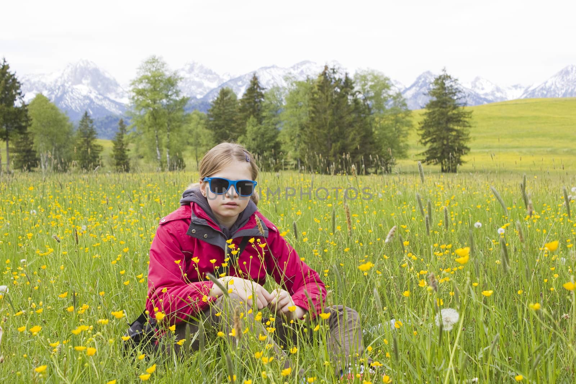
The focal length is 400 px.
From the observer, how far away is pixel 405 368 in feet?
5.66

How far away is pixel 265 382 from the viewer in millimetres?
1362

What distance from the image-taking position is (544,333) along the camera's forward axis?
168 centimetres

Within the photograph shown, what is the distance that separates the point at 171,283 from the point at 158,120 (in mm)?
39995

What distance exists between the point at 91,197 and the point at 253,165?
4204mm

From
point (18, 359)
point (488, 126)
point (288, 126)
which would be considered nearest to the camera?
point (18, 359)

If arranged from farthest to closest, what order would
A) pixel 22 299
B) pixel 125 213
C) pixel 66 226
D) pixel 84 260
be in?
pixel 125 213 > pixel 66 226 > pixel 84 260 > pixel 22 299

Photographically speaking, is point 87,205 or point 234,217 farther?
point 87,205

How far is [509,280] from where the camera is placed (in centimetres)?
260

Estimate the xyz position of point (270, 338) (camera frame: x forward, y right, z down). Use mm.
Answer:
(1758, -78, 640)

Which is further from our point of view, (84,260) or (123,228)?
(123,228)

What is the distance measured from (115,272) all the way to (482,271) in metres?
2.49

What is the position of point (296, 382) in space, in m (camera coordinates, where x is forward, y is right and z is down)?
(1.34, 0.03, 0.63)

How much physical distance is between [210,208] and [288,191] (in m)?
4.29

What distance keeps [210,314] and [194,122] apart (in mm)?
61094

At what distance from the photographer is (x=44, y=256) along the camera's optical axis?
3.42 m

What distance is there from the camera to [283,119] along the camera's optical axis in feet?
129

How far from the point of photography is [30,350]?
1904 mm

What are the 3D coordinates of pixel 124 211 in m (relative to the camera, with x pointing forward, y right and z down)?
(5.26, -2.14, 0.26)

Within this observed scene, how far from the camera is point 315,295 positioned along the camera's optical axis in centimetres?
224

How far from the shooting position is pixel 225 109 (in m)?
49.5

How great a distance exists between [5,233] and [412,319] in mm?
4023
